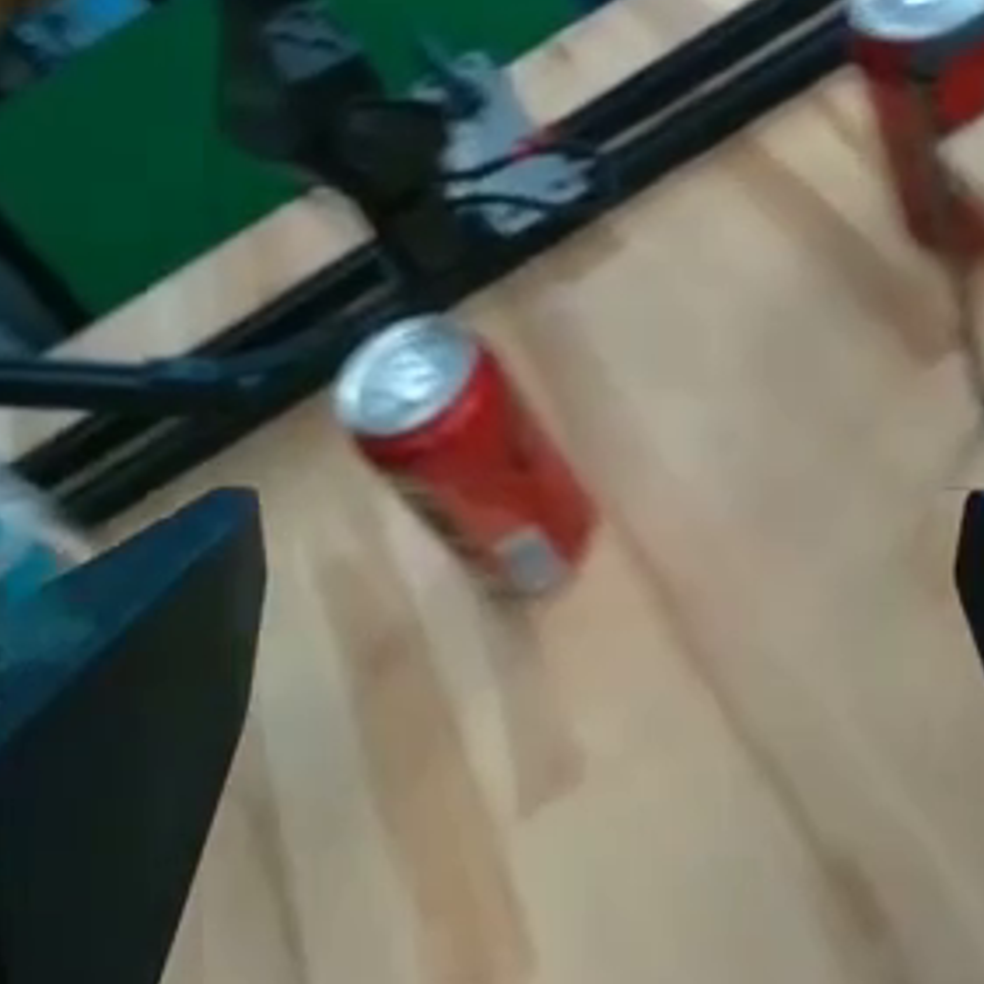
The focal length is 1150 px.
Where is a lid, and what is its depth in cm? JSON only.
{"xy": [411, 365], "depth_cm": 42.8}
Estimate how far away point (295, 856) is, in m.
0.459
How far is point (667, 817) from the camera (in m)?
0.407
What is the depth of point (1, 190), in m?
1.554
